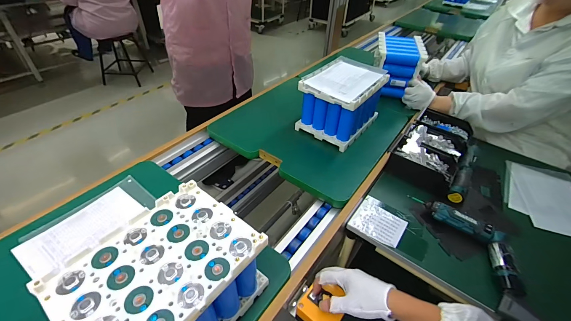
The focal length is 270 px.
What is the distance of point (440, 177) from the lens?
698 mm

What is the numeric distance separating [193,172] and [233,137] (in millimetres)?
165

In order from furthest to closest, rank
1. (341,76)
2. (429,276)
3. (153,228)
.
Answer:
(341,76), (429,276), (153,228)

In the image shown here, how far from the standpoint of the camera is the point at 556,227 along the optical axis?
642 millimetres

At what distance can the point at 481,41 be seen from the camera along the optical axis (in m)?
1.040

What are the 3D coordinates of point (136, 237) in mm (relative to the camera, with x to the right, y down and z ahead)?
(-215, 111, 389)

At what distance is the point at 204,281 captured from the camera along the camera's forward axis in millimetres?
344

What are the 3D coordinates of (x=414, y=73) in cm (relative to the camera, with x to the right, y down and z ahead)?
(47.7, -32.1, 99.9)

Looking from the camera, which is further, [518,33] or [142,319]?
[518,33]

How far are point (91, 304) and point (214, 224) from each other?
0.555 ft

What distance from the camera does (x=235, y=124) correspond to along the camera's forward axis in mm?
902

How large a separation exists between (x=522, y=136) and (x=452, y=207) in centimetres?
49.9

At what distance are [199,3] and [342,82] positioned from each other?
70.7 centimetres

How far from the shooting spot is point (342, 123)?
77.1 centimetres

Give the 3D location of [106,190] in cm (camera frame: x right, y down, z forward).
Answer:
(-42.9, 7.2, 64.5)

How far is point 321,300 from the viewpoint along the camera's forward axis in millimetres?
470

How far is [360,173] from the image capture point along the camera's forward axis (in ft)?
2.481

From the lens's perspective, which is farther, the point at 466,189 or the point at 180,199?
the point at 466,189

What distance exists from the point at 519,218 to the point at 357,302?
1.808ft

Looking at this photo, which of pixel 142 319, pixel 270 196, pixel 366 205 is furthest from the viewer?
pixel 270 196

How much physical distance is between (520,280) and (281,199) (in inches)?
34.99

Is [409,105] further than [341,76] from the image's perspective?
Yes

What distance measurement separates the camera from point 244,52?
132.3 cm
